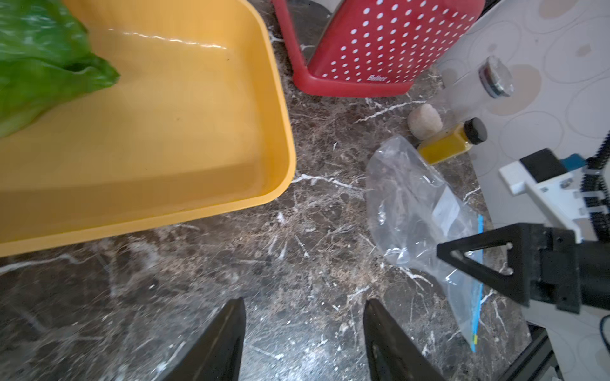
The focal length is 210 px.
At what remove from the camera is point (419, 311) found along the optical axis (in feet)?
1.155

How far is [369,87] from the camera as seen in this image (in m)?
0.379

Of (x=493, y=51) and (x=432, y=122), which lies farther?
(x=493, y=51)

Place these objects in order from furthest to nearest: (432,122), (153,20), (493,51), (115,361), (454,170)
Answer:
(493,51), (454,170), (432,122), (153,20), (115,361)

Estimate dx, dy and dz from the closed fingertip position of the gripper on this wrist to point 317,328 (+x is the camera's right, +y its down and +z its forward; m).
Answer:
(0.020, 0.117, 0.180)

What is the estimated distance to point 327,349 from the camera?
0.899ft

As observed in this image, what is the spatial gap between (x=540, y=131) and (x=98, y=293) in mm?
798

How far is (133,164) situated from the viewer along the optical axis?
229mm

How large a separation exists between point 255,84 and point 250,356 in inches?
12.34

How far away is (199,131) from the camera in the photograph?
0.266 m

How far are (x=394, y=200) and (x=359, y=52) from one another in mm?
235

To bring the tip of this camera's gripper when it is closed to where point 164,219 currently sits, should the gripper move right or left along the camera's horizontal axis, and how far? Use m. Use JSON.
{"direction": "left", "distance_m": 0.111}

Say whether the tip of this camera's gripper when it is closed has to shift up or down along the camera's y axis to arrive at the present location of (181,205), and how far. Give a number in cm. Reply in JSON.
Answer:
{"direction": "up", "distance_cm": 3.4}

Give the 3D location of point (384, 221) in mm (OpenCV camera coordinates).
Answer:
(141, 50, 366)

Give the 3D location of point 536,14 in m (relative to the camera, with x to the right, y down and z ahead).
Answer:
(0.506, -0.356, 0.460)

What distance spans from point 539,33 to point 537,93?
0.383 feet

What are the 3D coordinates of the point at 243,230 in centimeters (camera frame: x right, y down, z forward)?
(-7.3, 4.8, 26.6)

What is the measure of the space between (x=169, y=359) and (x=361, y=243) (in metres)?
0.267

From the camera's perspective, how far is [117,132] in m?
0.229

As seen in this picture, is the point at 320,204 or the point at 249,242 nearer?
the point at 249,242

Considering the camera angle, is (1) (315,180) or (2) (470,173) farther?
(2) (470,173)

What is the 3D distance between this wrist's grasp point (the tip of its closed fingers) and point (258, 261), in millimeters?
181

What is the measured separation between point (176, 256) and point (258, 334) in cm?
12.4

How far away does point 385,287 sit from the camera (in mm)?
335

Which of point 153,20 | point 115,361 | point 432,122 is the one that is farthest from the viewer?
point 432,122

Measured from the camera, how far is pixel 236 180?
0.272m

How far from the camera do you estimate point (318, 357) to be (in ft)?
0.878
